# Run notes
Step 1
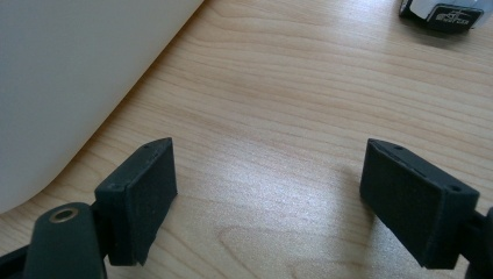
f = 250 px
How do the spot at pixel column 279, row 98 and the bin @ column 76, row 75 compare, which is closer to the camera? the bin @ column 76, row 75
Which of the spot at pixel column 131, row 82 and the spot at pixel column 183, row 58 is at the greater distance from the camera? the spot at pixel column 183, row 58
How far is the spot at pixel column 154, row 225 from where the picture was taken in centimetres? about 7.5 centimetres
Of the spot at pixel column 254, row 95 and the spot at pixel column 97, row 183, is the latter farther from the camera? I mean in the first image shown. no
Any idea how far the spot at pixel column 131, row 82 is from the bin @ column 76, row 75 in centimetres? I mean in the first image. about 2.7 centimetres
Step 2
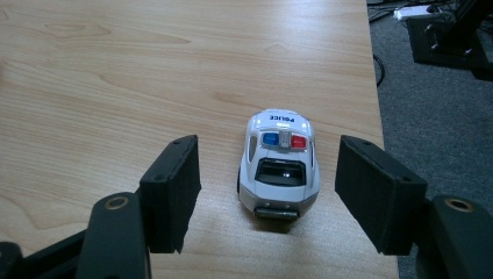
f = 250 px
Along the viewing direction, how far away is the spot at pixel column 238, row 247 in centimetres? about 13.2 centimetres
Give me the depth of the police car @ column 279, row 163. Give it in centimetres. about 12.2 centimetres
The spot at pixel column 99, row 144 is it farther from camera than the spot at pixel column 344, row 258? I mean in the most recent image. yes
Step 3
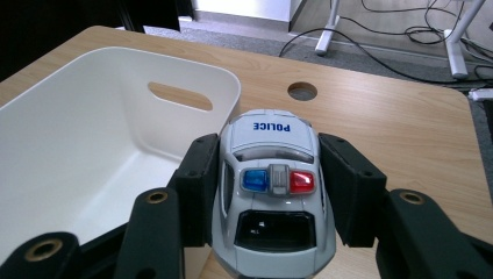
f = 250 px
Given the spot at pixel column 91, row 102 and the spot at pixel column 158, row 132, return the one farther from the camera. the spot at pixel column 158, row 132
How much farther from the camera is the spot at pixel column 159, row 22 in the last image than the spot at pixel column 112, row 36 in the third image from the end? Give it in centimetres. 134.6 centimetres
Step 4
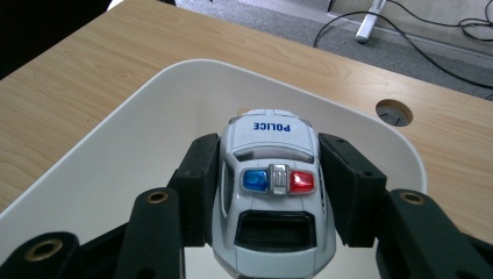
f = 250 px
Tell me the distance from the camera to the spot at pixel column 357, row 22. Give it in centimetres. about 158.3 centimetres
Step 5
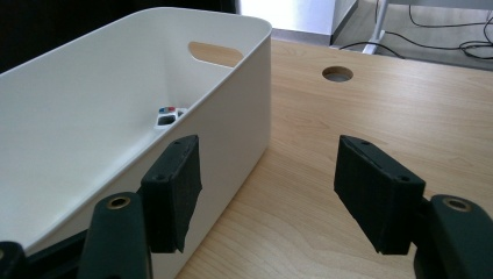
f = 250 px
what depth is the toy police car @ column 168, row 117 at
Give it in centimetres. about 32.4 centimetres
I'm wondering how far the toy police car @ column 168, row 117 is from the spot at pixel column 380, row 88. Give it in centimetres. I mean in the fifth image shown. about 31.4 centimetres
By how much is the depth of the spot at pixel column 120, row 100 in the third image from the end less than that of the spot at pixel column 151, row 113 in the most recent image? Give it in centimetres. 4.9 centimetres
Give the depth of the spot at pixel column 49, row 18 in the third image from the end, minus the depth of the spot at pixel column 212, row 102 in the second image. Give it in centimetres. 91.2 centimetres
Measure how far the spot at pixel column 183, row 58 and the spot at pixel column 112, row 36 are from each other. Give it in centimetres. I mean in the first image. about 4.2 centimetres
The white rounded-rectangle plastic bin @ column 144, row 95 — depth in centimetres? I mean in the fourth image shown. about 17.0 centimetres
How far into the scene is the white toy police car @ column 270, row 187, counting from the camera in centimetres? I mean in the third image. about 6.8 centimetres
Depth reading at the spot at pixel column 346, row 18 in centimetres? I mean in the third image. about 190.5 centimetres
